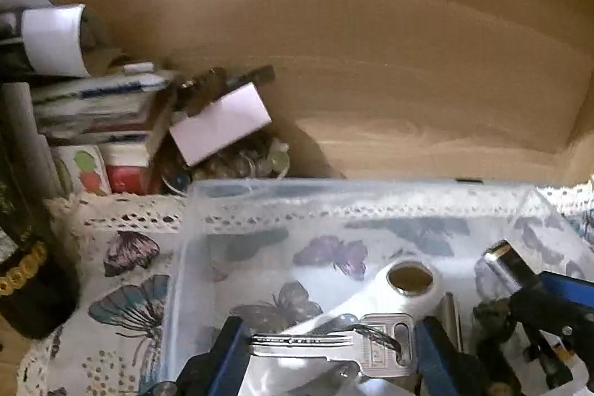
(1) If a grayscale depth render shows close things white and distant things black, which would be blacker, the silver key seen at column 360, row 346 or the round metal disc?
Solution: The round metal disc
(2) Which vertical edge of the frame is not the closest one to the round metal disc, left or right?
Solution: Left
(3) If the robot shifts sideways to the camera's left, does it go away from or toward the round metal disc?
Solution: Away from
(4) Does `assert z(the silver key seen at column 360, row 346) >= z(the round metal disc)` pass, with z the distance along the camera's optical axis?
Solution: No
